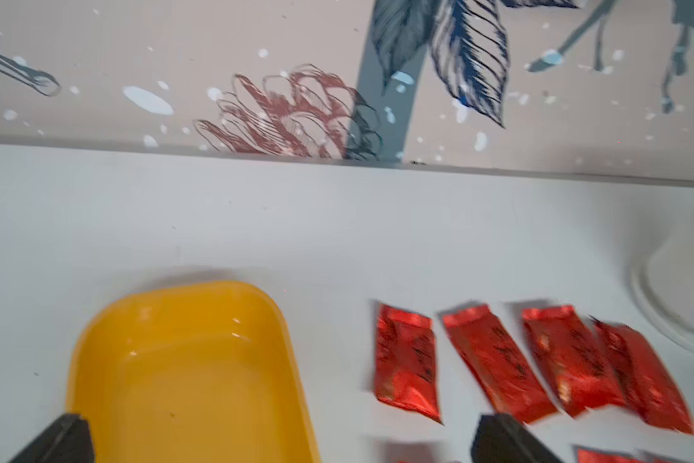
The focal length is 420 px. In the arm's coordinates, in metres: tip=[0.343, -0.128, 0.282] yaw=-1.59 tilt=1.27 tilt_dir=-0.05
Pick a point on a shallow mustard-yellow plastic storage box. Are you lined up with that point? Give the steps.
Shallow mustard-yellow plastic storage box: at (199, 382)
Spot straight below the gripper: below the image
Offset right in the image ~ -0.048 m
Offset up in the image ~ 0.122 m
Image right, in the arm's axes = (cos(yaw), sin(yaw)) = (cos(-1.59), sin(-1.59)) = (-0.019, -1.000)
Image up, in the arm's axes = (-sin(yaw), cos(yaw)) = (1.000, -0.019)
Move = offset right * image right + offset up * image up = -0.048 * (-0.019, -1.000) + 0.122 * (1.000, -0.019) = (0.123, 0.046) m
Goal = tip + move = (0.343, -0.128) + (0.123, 0.046) = (0.466, -0.082) m
Distance to move = sqrt(0.123**2 + 0.046**2) = 0.131 m
Lined up (within 0.02 m)? 0.131 >= 0.02, so no
